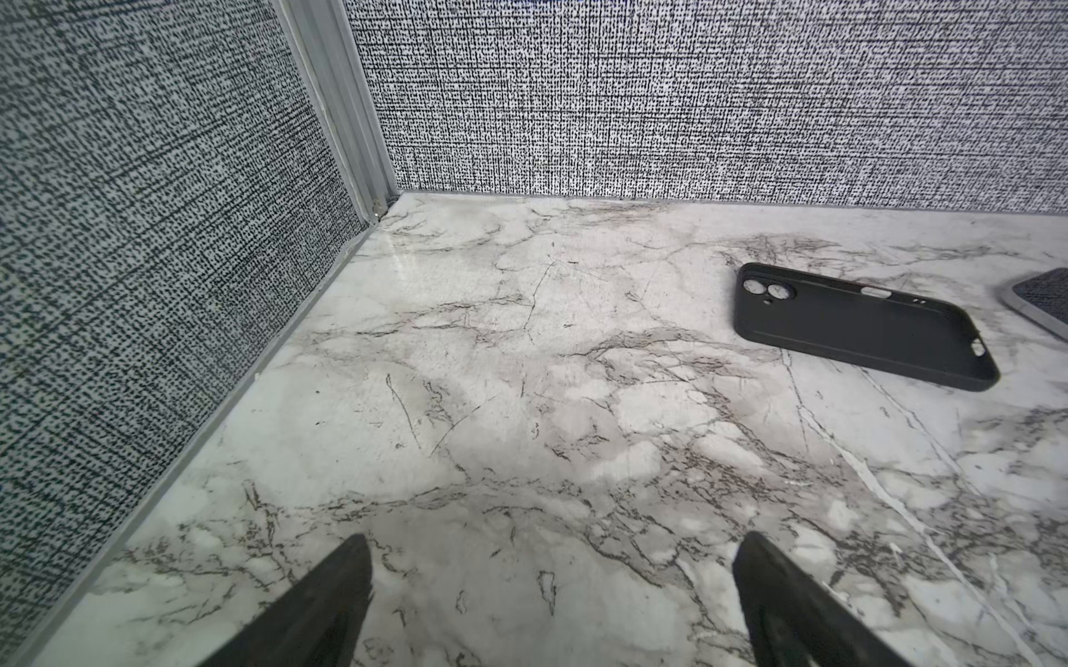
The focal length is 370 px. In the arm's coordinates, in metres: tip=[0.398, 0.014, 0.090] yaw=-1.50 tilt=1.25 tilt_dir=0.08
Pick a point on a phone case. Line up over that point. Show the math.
Phone case: pixel (855, 323)
Spot straight below the gripper: (550, 631)
Gap right in the picture: about 0.220 m
Gap up in the picture: about 0.164 m
Picture right, in the arm's axes = (cos(yaw), sin(yaw)) = (cos(-1.50), sin(-1.50)) = (0.071, -0.997)
Picture up, in the arm's axes = (-sin(yaw), cos(yaw)) = (0.997, 0.071)
Move = gap right * picture right + gap up * picture up = 0.220 * (0.071, -0.997) + 0.164 * (0.997, 0.071) = (0.179, -0.208) m
Target = tip + move = (0.398, 0.014) + (0.179, -0.208) = (0.577, -0.194) m
Distance to move = sqrt(0.179^2 + (-0.208)^2) = 0.274 m
Lined up already (within 0.02 m)? 0.274 >= 0.02, so no
